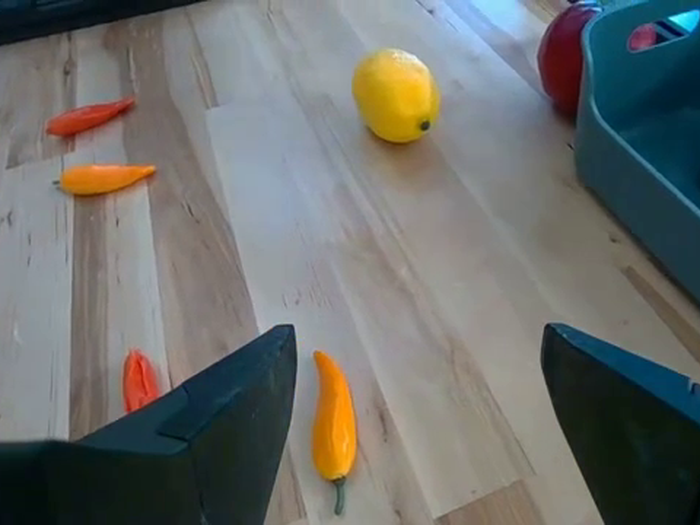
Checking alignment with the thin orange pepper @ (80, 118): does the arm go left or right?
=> left
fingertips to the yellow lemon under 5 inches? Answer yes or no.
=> No
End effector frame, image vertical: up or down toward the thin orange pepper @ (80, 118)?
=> up
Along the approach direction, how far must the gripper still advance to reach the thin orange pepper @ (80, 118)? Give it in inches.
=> 9.5
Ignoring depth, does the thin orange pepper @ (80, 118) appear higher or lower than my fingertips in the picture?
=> Higher
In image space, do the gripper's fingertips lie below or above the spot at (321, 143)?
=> Below
